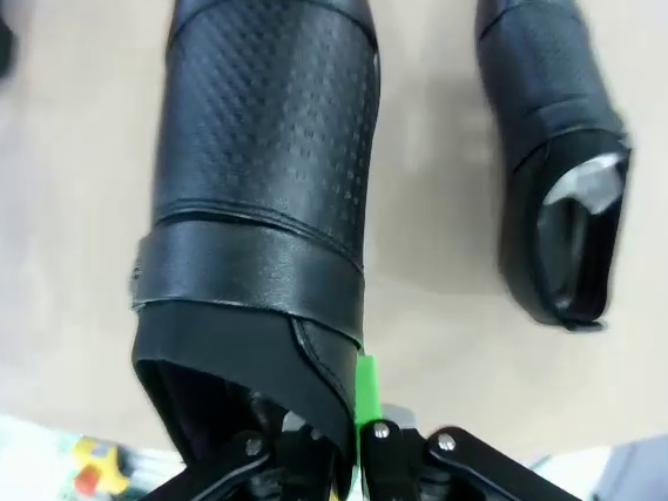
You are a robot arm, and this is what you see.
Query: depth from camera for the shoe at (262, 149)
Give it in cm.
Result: 10.4 cm
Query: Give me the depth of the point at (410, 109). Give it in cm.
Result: 28.3 cm
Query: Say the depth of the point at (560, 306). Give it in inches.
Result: 8.8 in
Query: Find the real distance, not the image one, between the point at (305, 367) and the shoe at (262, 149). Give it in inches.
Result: 2.1 in
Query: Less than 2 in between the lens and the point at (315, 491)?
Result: nope
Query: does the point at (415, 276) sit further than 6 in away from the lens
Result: yep
